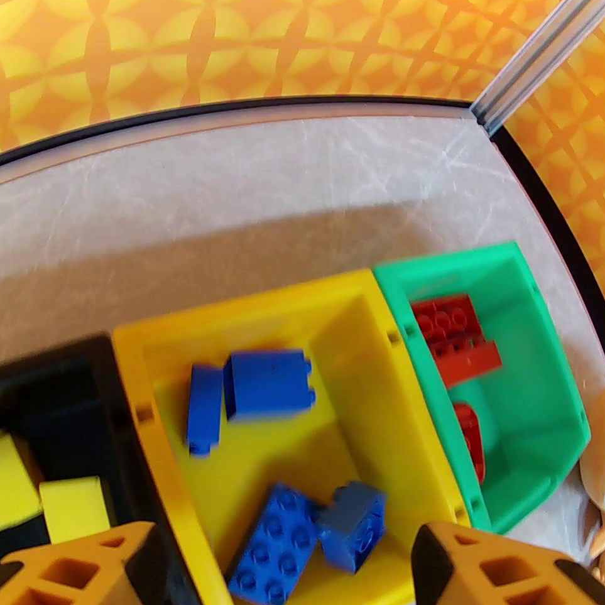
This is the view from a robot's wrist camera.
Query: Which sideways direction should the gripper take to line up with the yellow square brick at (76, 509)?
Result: left
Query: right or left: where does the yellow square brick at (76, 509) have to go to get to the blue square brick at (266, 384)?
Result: right
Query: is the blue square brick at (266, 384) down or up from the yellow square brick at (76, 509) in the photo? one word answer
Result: up
